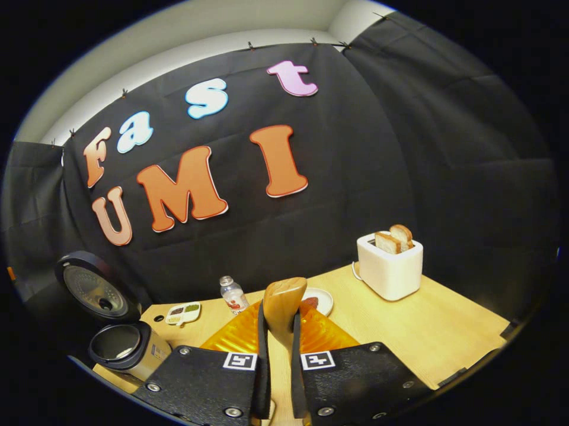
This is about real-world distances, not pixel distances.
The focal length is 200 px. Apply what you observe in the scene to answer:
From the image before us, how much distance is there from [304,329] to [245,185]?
2.161ft

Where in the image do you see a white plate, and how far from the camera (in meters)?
(321, 303), 0.507 meters

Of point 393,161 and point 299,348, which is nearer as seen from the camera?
point 299,348

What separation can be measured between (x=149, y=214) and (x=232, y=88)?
728 mm

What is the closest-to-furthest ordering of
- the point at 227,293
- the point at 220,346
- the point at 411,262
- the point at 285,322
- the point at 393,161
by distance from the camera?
the point at 220,346
the point at 285,322
the point at 411,262
the point at 227,293
the point at 393,161

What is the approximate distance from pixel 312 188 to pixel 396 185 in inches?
15.64

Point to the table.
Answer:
[429, 337]

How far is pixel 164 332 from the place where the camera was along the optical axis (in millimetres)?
461

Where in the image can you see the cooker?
[124,346]

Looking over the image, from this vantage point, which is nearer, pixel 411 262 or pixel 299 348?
pixel 299 348

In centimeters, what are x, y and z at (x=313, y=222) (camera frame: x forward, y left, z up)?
(73.8, -11.3, -4.1)

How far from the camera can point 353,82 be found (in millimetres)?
672

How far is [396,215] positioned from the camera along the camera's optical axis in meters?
0.760

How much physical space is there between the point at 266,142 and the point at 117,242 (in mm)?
930

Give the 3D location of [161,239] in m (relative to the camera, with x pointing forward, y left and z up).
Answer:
(0.694, 0.535, -0.131)

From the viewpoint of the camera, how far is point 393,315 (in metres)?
0.345

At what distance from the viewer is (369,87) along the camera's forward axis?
2.226 ft

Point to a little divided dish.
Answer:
(183,313)

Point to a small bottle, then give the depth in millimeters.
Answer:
(232, 294), 470 millimeters

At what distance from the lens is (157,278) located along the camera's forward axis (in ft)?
2.351

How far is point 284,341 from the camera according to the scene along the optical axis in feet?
0.343

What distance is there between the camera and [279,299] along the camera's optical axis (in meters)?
0.106

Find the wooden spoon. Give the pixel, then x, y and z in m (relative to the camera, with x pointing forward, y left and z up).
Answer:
(284, 299), at (0.106, 0.000, -0.060)
